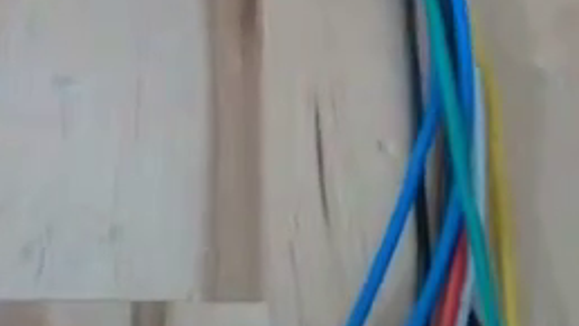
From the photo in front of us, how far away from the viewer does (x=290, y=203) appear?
121 millimetres

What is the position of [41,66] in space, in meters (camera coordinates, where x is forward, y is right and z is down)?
(0.128, -0.041, -0.016)

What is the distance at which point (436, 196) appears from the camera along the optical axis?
12.2 centimetres

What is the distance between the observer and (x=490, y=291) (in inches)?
4.40

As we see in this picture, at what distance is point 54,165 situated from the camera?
12.1 cm

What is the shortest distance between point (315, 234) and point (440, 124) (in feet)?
0.098

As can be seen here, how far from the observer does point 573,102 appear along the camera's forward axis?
132mm

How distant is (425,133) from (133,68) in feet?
0.167

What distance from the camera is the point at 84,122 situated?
12.5cm

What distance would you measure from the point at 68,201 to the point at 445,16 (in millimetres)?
72

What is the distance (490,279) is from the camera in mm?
113

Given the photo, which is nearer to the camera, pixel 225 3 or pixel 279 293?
pixel 279 293

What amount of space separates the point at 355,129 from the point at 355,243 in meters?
0.021

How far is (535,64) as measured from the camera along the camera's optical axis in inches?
5.33

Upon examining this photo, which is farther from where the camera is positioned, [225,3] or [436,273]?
[225,3]

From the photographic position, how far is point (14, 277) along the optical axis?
112mm

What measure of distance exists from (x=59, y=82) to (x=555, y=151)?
0.086 m

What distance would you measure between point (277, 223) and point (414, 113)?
0.106 ft

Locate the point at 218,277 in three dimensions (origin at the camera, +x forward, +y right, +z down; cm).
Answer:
(11.4, -1.1, 1.8)

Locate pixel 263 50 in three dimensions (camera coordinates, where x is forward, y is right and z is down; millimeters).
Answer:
(133, -4, -19)
